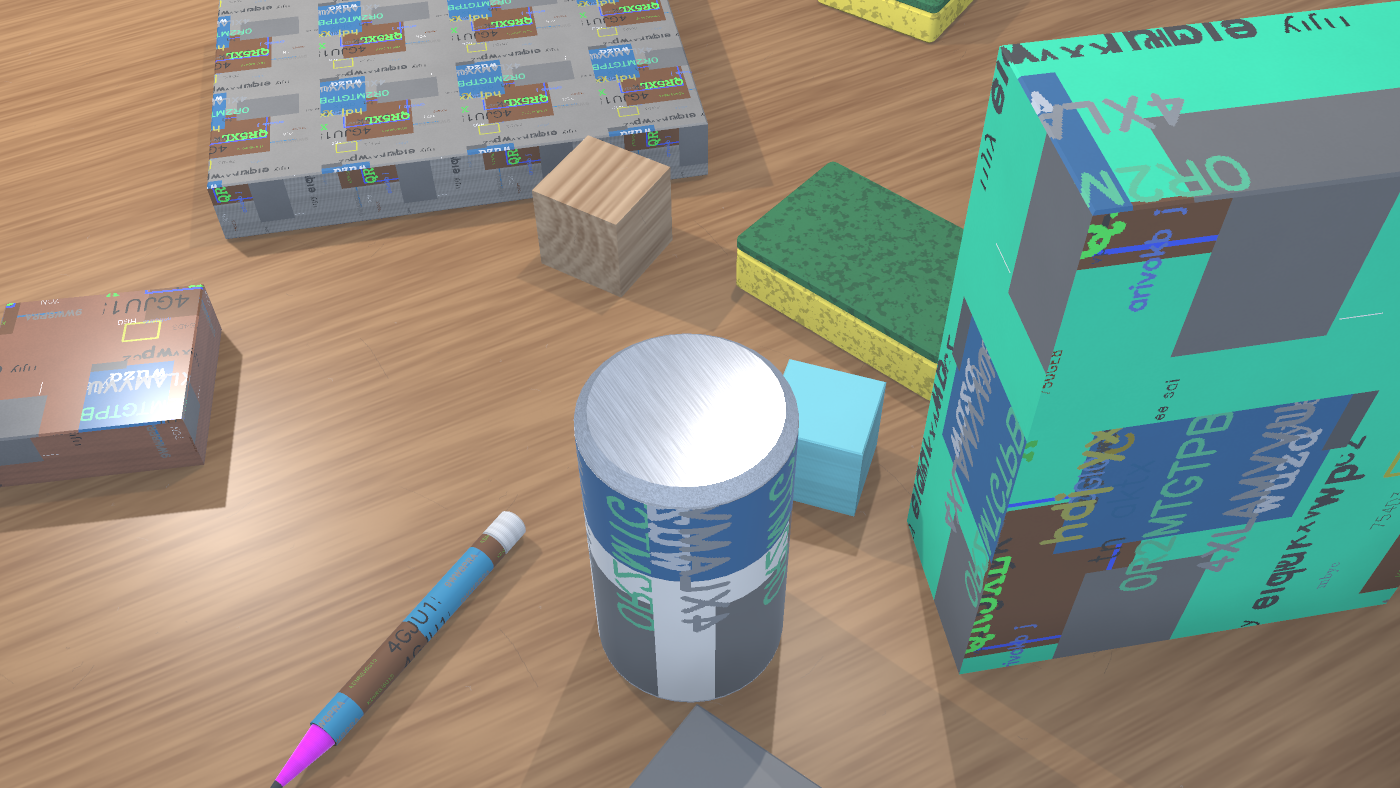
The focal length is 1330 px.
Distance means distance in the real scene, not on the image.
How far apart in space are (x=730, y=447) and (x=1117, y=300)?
113 mm

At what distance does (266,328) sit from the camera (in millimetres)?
576

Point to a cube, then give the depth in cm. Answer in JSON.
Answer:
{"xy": [603, 215], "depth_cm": 55.9}

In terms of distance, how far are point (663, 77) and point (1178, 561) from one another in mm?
340

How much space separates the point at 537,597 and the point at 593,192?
0.180 meters

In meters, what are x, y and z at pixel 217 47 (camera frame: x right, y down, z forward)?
(-0.238, -0.171, 0.657)

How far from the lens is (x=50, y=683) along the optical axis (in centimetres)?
46.6

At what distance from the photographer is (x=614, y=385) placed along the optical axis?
0.393 meters

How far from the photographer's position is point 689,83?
2.087 ft

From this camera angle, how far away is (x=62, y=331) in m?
0.536

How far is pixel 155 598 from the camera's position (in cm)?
48.8

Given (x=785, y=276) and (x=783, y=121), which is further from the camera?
(x=783, y=121)

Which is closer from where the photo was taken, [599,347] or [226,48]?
[599,347]

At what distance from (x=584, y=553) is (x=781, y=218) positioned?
0.574 ft

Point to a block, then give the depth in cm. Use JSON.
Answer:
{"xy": [834, 434], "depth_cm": 48.6}

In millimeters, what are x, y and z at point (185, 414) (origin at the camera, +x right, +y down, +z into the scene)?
(-197, 8, 510)

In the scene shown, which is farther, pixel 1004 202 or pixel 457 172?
pixel 457 172

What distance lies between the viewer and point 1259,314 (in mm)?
342

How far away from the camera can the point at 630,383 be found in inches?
15.48
